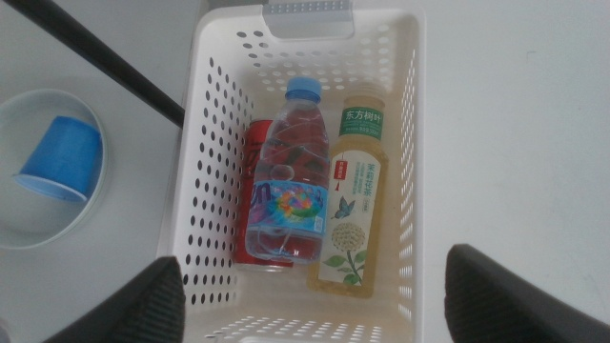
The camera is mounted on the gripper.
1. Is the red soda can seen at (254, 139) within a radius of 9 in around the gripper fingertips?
no
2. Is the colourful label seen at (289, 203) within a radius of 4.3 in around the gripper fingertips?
no
